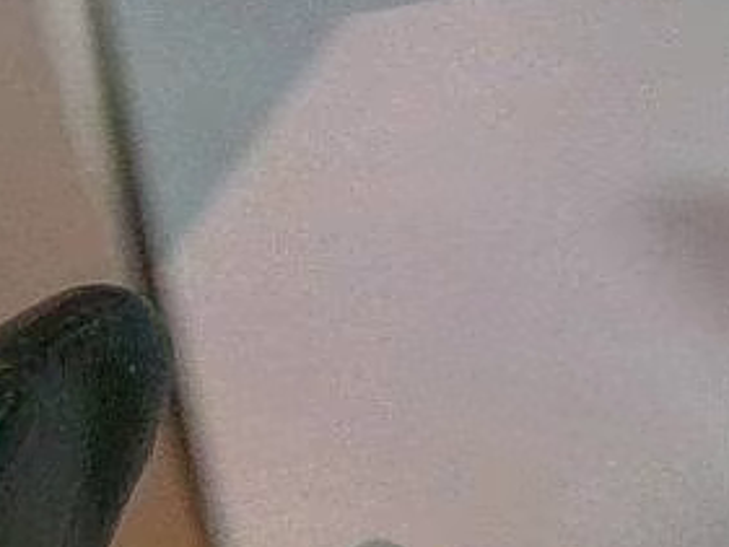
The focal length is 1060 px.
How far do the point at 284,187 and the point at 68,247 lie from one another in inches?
3.33

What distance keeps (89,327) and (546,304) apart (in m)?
0.163

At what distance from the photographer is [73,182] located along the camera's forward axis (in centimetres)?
21.3

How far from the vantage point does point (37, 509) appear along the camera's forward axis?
0.245ft

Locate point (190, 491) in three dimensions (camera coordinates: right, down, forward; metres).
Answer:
(-0.036, 0.045, 0.219)

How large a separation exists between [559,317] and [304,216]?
0.080 m

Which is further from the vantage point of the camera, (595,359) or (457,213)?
(457,213)

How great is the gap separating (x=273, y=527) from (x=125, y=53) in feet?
0.769

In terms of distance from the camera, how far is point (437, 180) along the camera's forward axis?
289 mm

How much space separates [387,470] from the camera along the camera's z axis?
0.672 ft

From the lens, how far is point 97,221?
221mm

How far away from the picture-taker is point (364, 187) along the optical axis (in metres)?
0.289

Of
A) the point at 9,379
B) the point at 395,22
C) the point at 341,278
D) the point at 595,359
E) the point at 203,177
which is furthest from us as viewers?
the point at 395,22

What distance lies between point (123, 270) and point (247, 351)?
0.107ft

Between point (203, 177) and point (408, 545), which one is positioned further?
point (203, 177)

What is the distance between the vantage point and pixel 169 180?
305 mm

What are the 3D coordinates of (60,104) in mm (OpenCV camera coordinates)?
(-58, -32, 203)

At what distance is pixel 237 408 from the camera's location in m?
0.222

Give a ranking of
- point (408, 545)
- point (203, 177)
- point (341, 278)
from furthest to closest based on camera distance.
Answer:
point (203, 177) → point (341, 278) → point (408, 545)

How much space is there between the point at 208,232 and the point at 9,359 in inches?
7.92

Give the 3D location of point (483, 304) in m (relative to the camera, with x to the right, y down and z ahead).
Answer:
(0.028, 0.007, 0.241)

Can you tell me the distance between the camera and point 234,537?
0.195 metres
